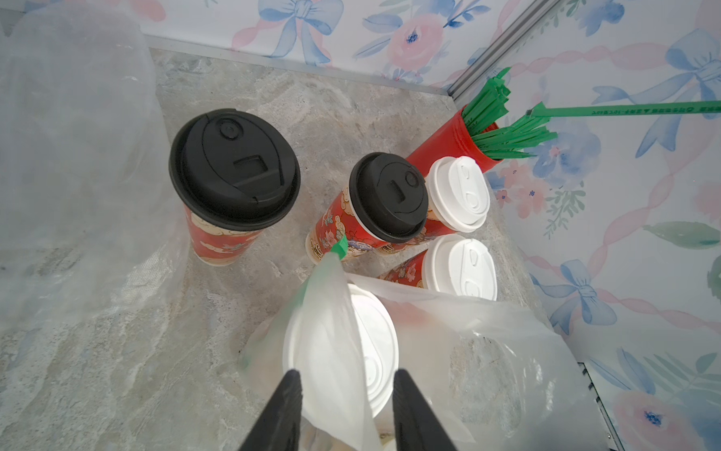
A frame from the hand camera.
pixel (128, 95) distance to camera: 324 mm.
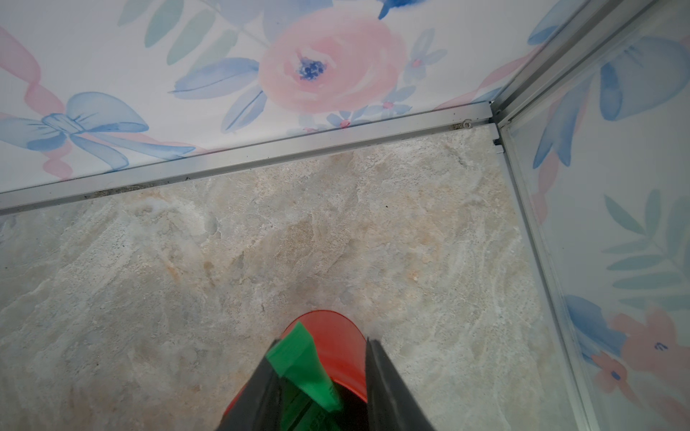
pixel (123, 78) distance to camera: 205 mm.
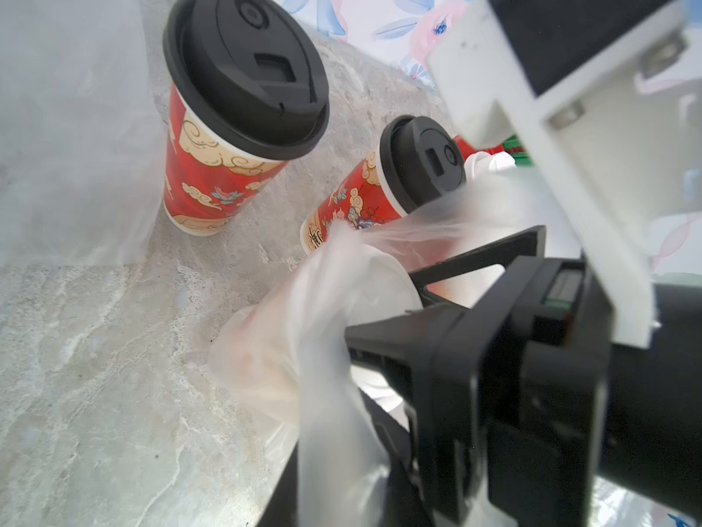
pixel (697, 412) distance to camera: 64 mm.
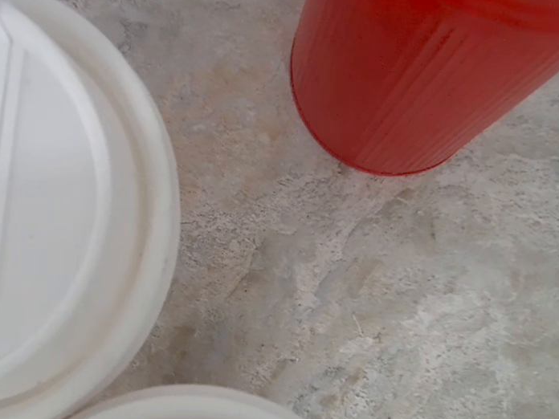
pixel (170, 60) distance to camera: 298 mm.
